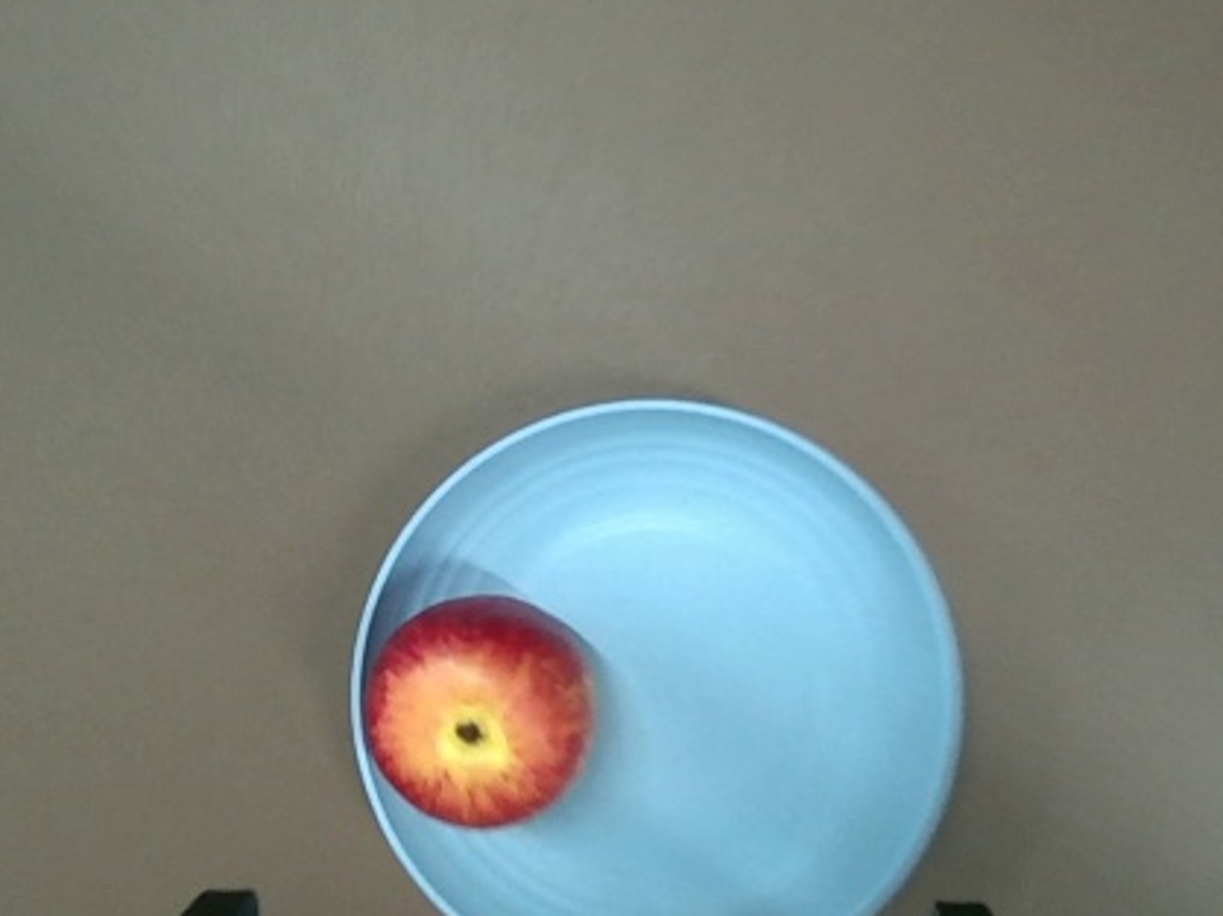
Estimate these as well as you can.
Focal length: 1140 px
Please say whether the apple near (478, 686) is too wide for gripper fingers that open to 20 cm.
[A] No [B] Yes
[A]
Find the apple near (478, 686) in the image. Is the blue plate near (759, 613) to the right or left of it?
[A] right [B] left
[A]
